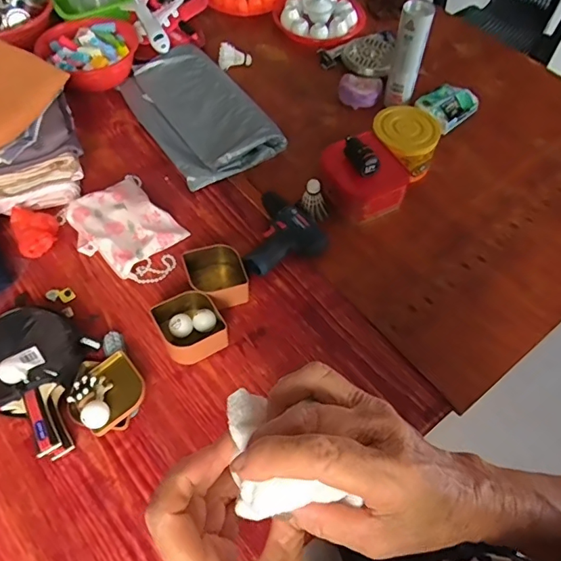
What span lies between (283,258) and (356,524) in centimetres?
70.3

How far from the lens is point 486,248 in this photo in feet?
3.068

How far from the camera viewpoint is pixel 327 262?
917mm

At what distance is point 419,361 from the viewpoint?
31.83 inches

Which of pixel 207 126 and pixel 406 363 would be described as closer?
pixel 406 363

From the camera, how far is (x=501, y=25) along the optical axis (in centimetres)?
174.9

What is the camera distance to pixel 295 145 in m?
1.096

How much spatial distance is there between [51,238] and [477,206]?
32.95 inches

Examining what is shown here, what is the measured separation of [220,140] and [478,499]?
949 mm

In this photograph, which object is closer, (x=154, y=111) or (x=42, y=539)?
(x=42, y=539)

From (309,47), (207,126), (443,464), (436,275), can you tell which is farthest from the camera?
(309,47)

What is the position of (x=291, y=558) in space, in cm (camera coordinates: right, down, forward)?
(0.6, 14.4, 25.3)

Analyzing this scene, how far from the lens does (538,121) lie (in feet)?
3.646

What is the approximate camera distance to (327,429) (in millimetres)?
232

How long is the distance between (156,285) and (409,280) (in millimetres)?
466

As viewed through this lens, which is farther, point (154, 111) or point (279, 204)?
point (154, 111)

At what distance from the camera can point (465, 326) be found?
2.785 feet

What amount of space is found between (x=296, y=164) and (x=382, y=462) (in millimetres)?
929

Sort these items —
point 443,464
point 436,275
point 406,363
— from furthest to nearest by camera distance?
1. point 436,275
2. point 406,363
3. point 443,464

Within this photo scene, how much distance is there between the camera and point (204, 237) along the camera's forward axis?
3.094 feet

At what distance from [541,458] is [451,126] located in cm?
143.6

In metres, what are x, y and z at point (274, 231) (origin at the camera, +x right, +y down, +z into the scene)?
(-0.012, -0.092, 0.919)

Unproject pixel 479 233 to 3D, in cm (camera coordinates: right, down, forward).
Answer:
(39.3, -9.2, 95.6)
